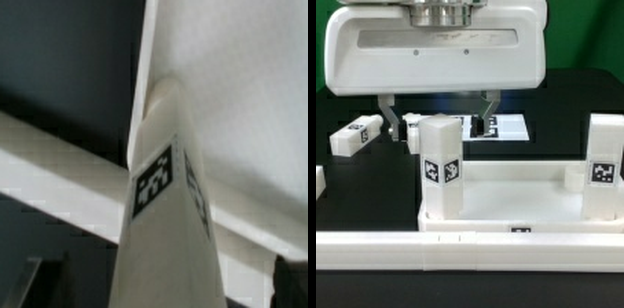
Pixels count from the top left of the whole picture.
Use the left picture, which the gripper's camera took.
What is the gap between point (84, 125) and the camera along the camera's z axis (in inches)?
7.43

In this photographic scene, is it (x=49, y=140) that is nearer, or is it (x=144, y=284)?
(x=144, y=284)

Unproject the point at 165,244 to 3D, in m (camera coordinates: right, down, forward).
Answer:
(0.004, 0.017, 0.078)

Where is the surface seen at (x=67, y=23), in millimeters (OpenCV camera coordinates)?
(-61, -52, 171)

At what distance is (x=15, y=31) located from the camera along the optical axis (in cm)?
17.4

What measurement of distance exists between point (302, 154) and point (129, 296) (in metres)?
0.16

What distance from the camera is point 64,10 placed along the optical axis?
168 mm

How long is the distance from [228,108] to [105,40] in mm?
94

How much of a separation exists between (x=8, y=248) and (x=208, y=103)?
0.20 metres

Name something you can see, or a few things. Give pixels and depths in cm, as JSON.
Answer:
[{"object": "tabletop", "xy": [250, 88], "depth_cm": 17.1}]

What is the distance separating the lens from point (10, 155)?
0.563ft

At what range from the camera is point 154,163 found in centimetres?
11.6

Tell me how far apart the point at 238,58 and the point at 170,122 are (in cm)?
6.9

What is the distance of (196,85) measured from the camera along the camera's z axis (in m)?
0.17

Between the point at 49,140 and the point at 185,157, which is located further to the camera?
the point at 49,140

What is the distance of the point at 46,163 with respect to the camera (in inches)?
6.98

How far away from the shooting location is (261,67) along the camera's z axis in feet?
0.55

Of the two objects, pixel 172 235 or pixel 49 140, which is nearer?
pixel 172 235
